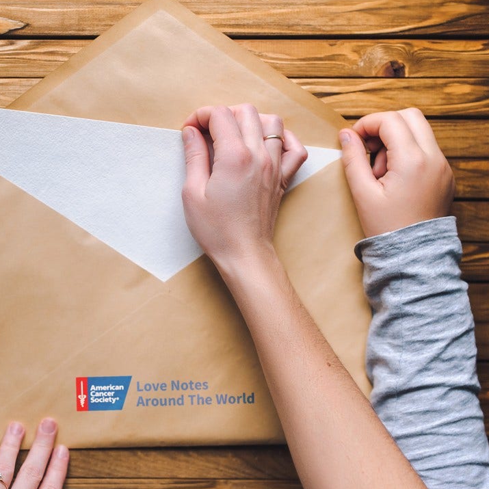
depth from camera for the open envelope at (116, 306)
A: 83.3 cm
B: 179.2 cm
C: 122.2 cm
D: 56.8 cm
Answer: D: 56.8 cm
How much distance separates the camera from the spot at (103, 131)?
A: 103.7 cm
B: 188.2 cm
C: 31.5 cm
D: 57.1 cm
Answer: D: 57.1 cm
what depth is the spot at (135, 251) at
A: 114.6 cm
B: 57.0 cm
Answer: B: 57.0 cm
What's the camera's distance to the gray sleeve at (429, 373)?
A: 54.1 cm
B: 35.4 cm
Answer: A: 54.1 cm
